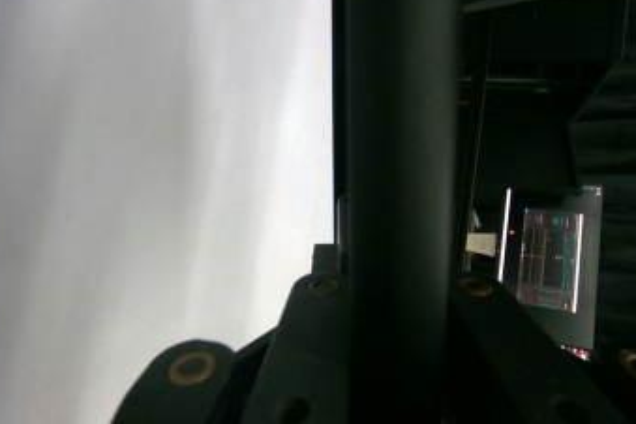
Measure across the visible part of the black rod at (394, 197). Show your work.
Real size ≈ 1.3 cm
Opposite edges: (349, 197), (451, 197)
Apparent size = 451 − 349 = 102 px
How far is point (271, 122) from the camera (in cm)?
23.3
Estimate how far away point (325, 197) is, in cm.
32.8
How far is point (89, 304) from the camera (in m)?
0.133
